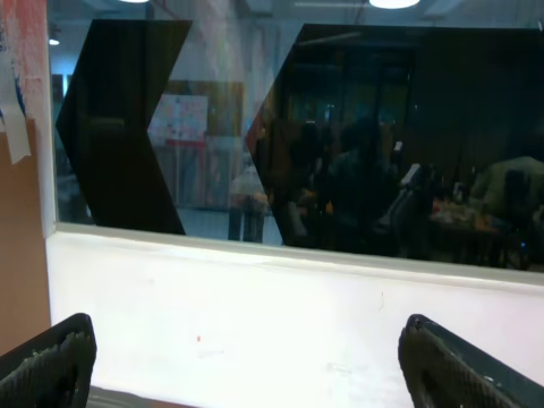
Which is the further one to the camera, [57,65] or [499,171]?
[57,65]

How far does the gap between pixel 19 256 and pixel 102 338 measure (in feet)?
0.838

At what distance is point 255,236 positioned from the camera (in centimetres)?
73.5

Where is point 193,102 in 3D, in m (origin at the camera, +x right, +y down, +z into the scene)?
(-0.152, -0.195, 0.697)

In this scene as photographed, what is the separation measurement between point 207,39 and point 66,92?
1.046 feet

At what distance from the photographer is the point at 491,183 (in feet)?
2.177

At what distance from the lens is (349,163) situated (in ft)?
2.247

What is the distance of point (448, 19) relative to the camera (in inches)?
24.38

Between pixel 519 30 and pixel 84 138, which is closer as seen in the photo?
pixel 519 30

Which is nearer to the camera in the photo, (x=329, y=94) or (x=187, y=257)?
(x=329, y=94)

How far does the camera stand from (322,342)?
740mm

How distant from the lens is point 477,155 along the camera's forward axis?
657mm

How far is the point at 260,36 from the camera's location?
0.658m

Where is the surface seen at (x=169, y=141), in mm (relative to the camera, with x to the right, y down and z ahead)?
(-205, -125, 719)

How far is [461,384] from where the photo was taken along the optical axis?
73 millimetres

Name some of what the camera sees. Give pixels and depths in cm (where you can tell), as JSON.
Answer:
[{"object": "interior window", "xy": [390, 136]}, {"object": "plain white wall", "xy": [254, 317], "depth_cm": 74.4}]

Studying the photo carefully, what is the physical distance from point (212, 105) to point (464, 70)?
438mm

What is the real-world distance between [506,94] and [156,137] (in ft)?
2.046
